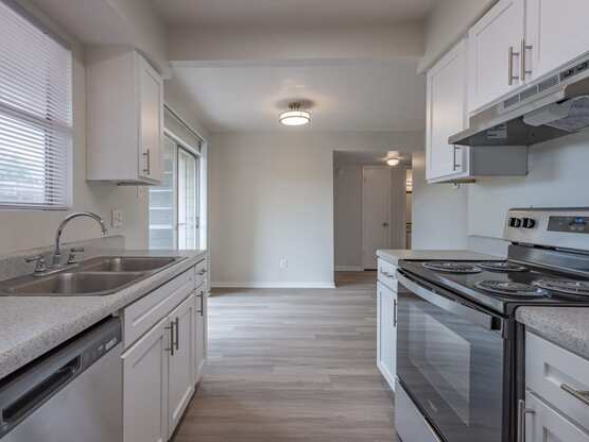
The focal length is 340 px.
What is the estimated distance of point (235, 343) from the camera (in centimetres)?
308

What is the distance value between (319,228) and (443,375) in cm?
406

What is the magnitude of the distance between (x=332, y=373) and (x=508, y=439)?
66.0 inches

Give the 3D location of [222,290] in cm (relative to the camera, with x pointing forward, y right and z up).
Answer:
(514, -109, -105)

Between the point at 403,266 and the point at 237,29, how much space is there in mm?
2037

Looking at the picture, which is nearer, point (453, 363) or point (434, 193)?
point (453, 363)

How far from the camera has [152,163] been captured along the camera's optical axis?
2301 millimetres

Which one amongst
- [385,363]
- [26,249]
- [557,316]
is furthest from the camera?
[385,363]

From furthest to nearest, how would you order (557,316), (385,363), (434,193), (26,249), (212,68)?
(434,193)
(212,68)
(385,363)
(26,249)
(557,316)

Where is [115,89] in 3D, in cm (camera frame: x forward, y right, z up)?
(205, -108, 79)

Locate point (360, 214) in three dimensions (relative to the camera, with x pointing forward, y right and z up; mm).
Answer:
(7096, 1364, 144)

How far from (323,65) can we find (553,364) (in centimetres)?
239

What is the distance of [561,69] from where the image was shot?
1280 millimetres

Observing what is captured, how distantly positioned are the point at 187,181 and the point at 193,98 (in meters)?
1.21

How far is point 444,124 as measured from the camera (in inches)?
86.0

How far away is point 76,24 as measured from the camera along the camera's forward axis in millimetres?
1840

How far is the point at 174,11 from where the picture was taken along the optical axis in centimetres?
231

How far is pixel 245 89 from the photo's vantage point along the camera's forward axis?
11.6 ft

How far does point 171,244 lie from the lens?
384 cm

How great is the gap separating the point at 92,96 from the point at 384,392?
2.63m

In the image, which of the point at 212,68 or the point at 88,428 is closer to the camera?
the point at 88,428

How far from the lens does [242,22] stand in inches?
96.5
